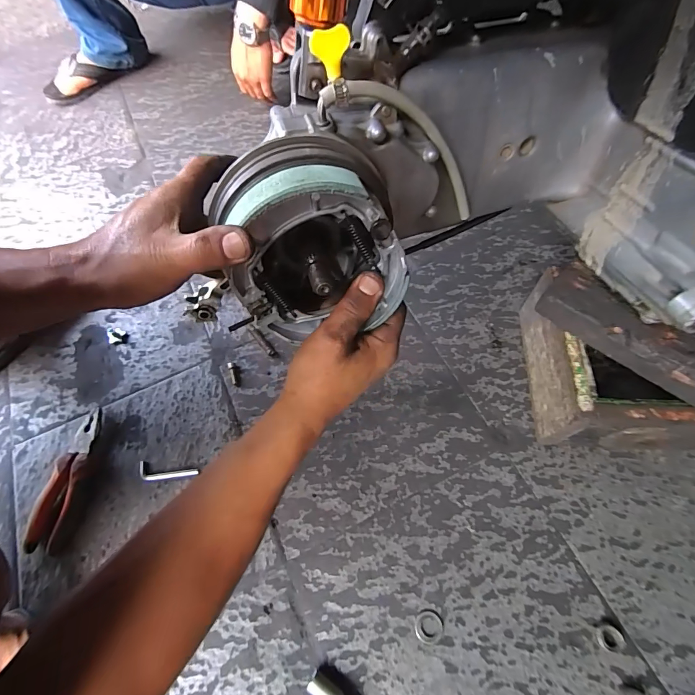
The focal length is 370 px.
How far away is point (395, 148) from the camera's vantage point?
0.28 m

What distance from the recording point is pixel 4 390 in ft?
1.83

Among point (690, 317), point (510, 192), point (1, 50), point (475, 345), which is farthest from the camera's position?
point (1, 50)

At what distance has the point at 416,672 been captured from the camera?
38.3 centimetres

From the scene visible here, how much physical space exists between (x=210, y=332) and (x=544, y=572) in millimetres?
539

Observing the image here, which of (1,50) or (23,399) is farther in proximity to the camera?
(1,50)

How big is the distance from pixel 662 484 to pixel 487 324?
0.929ft

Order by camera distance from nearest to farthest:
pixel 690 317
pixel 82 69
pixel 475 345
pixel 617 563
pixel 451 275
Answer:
pixel 690 317, pixel 617 563, pixel 475 345, pixel 451 275, pixel 82 69

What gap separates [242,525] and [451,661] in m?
0.30

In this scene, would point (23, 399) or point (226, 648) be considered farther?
point (23, 399)

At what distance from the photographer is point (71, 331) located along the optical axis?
59.6cm

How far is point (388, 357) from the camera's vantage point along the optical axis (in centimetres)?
28.9

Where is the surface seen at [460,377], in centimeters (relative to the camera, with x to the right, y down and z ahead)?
(15.8, 4.2, 52.5)

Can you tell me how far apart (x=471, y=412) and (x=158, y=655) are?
0.41m

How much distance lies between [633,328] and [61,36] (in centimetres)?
152.4

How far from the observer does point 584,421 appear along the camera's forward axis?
0.39 meters

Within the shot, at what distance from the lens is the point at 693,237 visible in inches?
11.07

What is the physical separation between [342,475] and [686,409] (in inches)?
14.82

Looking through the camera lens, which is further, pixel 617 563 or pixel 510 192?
pixel 617 563

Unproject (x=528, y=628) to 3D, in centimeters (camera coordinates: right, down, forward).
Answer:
(19.1, 29.7, 39.4)

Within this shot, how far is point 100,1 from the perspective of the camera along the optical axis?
0.79m

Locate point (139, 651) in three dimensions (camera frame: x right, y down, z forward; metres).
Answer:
(-0.114, 0.166, 0.204)

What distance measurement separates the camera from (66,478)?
479mm
